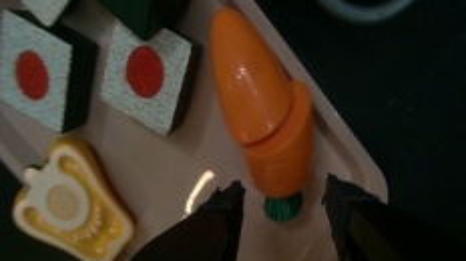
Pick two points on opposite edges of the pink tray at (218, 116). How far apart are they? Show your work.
Real size ≈ 12.2 cm
Endpoints: (120, 195), (295, 56)
Apparent size = √((295 - 120)² + (195 - 56)²) = 223 px
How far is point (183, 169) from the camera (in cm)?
18.6
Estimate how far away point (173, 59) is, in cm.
14.9
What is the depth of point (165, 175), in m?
0.188
